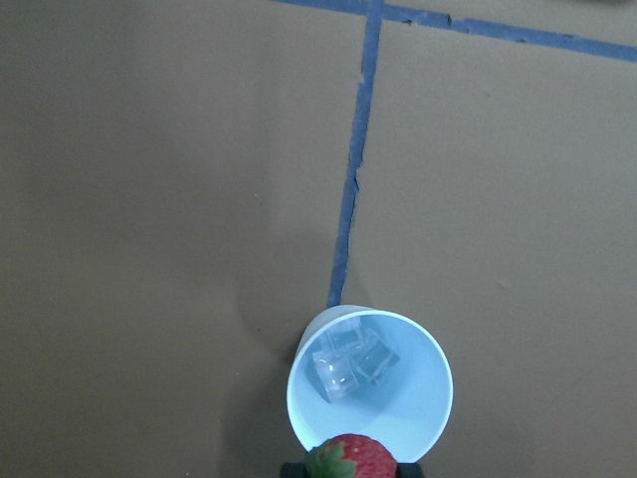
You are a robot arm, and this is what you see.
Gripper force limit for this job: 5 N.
<question>Which has the lower depth value, point (64, 106) or the red strawberry at (350, 458)? Reply in plain English.</question>
<answer>The closer one is the red strawberry at (350, 458).</answer>
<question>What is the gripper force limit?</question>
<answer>The gripper force limit is 5 N.</answer>
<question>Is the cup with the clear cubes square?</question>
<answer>No, the cup with the clear cubes is round.</answer>
<question>Give me the range from the camera to point (603, 197). Reply in plain English.</question>
<answer>That's 0.306m.</answer>
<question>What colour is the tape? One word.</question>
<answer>Blue</answer>
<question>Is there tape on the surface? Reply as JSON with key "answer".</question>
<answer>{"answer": "yes"}</answer>
